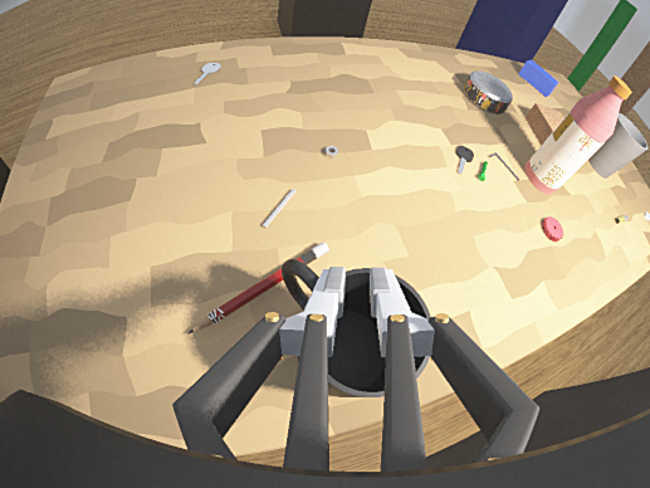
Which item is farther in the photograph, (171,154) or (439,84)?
(439,84)

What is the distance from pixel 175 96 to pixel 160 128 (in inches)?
2.57

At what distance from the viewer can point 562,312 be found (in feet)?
0.980

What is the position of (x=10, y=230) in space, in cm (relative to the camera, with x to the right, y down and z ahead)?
(-37.6, -0.9, 25.2)

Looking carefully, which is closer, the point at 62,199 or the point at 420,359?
the point at 420,359

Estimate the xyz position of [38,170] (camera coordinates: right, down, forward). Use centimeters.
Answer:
(-37.5, -8.8, 29.2)

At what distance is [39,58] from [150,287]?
2.714 meters

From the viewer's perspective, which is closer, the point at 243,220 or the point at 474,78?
the point at 243,220

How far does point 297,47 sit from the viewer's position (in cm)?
45.7

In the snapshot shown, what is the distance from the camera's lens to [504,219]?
34.7cm

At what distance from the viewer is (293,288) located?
242 mm

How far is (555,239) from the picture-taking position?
339mm

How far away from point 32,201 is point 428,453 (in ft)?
3.559

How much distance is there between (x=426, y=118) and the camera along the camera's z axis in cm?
41.1

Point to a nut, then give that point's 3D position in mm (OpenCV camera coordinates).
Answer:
(331, 150), at (6, -106, 353)

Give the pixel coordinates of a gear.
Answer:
(552,229)

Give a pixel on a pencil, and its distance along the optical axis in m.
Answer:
[255, 289], 0.263 m

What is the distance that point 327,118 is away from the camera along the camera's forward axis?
0.381 metres

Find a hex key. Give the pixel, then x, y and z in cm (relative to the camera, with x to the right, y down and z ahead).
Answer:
(504, 165), at (25.3, -11.0, 39.3)

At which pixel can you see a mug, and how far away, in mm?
[355,331], 263 mm

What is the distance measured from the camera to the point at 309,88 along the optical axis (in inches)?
15.98

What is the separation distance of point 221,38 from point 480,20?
1646 millimetres
